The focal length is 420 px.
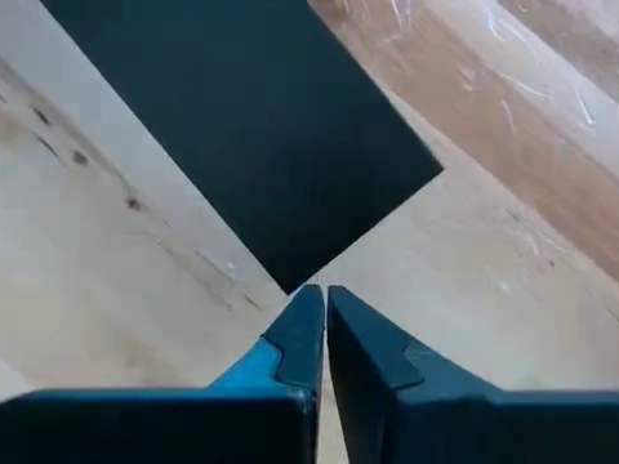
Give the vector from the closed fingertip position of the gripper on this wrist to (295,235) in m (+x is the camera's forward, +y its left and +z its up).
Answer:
(0.044, 0.009, 0.018)

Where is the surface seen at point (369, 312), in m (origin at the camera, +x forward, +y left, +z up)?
(0.086, -0.012, -0.017)

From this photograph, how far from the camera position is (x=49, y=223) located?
0.514 ft

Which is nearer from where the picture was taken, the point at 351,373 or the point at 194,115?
the point at 351,373

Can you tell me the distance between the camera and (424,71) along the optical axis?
14.7cm

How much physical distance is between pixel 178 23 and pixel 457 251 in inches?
5.11

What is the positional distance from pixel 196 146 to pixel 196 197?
0.019 meters

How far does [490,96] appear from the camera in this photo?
147 millimetres

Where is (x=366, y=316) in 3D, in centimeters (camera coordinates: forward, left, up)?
(8.4, -1.1, -1.7)

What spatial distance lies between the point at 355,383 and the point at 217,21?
0.433 ft

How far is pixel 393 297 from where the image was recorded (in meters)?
0.155

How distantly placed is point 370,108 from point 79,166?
0.111 metres

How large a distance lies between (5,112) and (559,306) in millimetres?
219

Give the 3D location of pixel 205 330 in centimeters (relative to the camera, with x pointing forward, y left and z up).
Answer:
(15.9, 4.0, -3.8)

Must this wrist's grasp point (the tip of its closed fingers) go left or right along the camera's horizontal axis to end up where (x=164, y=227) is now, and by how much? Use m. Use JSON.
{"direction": "left", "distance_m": 0.059}

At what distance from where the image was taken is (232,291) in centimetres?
15.7

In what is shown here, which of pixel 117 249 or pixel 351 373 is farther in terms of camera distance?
pixel 117 249

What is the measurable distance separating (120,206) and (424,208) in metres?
0.113

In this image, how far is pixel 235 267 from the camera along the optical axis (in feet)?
0.512

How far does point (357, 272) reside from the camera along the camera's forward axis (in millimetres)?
155

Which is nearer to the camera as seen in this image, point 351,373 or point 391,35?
point 351,373

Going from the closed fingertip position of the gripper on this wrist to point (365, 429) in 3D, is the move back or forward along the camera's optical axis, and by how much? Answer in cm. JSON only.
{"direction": "back", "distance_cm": 3.9}

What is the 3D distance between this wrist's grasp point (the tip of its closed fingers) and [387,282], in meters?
0.051

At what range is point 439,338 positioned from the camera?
15.6 centimetres

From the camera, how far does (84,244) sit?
0.157 metres
